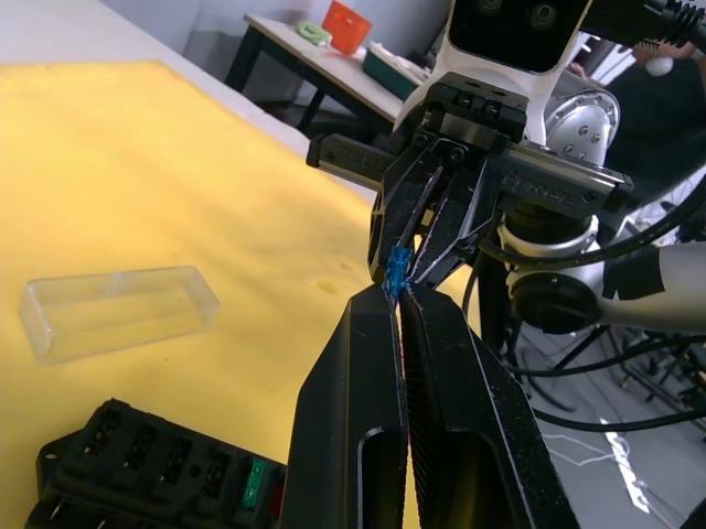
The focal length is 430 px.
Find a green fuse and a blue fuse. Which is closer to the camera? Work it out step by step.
Green fuse: pixel (248, 501), depth ~ 17.5 cm
Blue fuse: pixel (395, 274), depth ~ 10.3 cm
Depths: 10.3 < 17.5
Answer: blue fuse
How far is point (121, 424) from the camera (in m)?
0.171
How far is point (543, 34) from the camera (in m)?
0.149
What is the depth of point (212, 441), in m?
0.185
